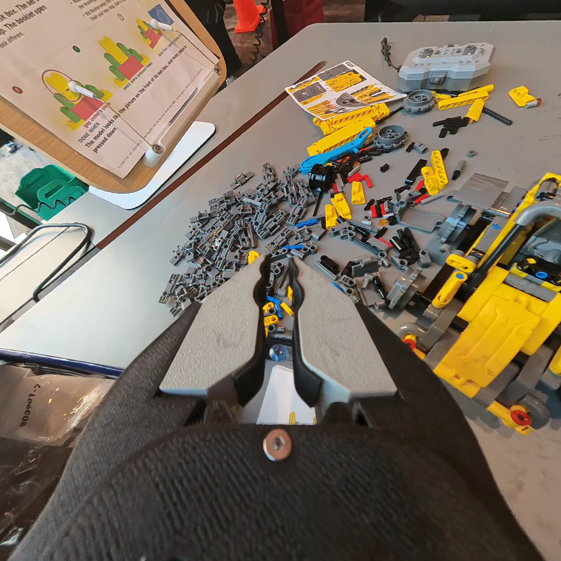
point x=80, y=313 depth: 29.5 cm
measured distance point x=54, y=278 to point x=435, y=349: 47.1 cm
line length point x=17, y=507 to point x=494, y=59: 67.6 cm
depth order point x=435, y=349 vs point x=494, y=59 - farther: point x=494, y=59
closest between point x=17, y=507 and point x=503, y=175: point x=17, y=507
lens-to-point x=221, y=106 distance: 47.6 cm
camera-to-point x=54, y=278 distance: 34.0 cm
